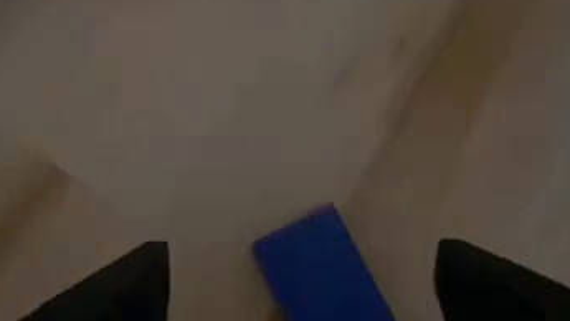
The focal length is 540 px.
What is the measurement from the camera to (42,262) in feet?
0.48

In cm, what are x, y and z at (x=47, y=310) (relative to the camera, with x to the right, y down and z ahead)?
(-3.2, 2.0, 7.1)

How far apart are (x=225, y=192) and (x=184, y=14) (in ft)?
0.19

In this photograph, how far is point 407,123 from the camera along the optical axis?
0.549 ft

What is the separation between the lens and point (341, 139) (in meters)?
0.16

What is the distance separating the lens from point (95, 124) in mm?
157

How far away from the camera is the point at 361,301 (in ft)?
0.45

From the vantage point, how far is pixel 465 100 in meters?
0.17

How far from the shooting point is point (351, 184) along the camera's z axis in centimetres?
16.1

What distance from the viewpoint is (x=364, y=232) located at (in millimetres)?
157

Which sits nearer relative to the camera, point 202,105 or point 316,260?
point 316,260

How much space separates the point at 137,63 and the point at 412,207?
0.308 feet

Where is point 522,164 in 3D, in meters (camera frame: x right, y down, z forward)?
(0.073, 0.001, 0.168)

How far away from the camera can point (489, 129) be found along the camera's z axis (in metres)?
0.17

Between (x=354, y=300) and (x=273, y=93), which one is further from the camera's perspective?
(x=273, y=93)

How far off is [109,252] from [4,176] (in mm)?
39

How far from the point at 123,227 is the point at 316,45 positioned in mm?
81

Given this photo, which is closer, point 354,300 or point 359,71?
point 354,300

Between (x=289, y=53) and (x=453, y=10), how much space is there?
2.23 inches

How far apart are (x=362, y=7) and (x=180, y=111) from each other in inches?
2.68

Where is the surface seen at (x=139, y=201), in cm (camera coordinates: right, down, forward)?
(-4.2, 1.2, 15.3)
